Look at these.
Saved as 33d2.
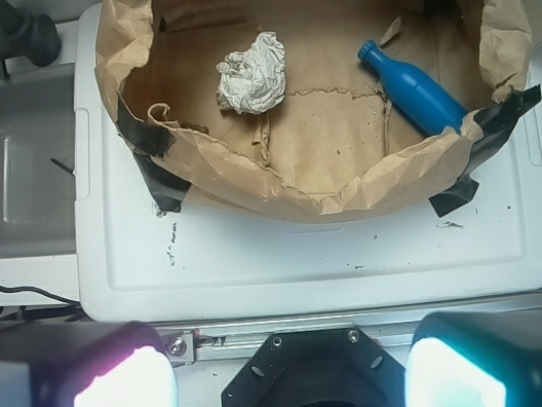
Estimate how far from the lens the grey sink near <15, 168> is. ~366 mm
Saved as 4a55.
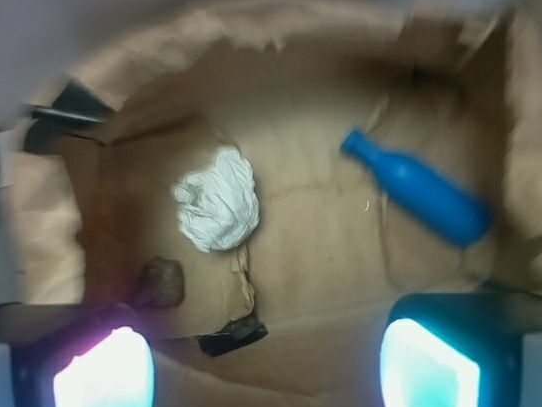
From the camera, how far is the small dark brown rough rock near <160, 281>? ~223 mm
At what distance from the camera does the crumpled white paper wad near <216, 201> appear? ~197 mm
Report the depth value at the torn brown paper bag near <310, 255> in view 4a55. ~240 mm
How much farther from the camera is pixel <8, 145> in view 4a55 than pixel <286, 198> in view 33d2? 95 mm
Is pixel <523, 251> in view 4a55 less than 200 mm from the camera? yep
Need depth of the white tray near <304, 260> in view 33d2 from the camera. ~273 mm
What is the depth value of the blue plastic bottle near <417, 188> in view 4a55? ~216 mm
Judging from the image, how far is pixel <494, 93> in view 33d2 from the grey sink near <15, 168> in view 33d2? ~449 mm
